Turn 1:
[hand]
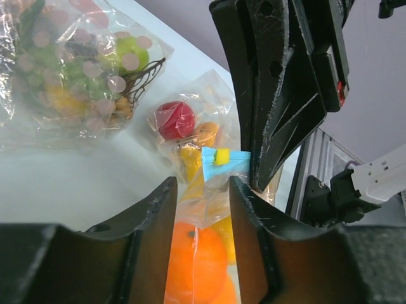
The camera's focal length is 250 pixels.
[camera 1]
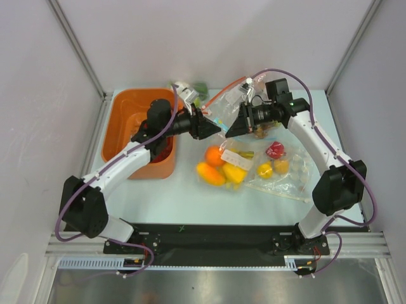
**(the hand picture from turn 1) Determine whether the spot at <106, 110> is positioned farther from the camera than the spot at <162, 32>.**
no

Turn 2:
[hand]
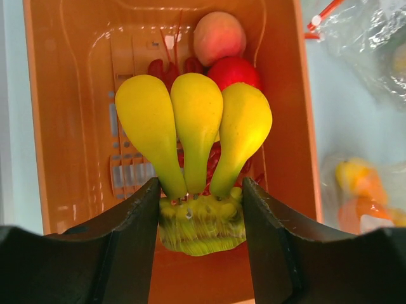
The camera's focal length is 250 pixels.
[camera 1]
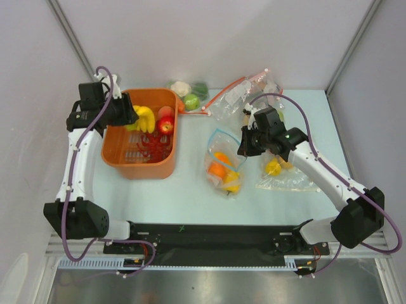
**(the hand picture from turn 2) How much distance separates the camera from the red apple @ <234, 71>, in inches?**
12.9 inches

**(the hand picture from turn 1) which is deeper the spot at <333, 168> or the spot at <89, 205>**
the spot at <333, 168>

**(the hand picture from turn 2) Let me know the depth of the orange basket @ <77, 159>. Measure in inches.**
12.0 inches

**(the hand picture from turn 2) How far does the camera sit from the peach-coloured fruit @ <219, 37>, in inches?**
13.4 inches

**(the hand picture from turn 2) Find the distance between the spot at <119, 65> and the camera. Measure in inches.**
14.8 inches

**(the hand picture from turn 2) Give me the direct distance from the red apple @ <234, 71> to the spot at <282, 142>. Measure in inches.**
4.5 inches

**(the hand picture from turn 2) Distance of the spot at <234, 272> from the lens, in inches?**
11.9 inches

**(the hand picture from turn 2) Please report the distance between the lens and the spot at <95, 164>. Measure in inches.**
14.1 inches

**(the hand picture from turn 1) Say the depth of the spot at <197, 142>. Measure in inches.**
18.8 inches

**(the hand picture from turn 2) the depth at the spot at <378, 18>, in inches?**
16.8 inches

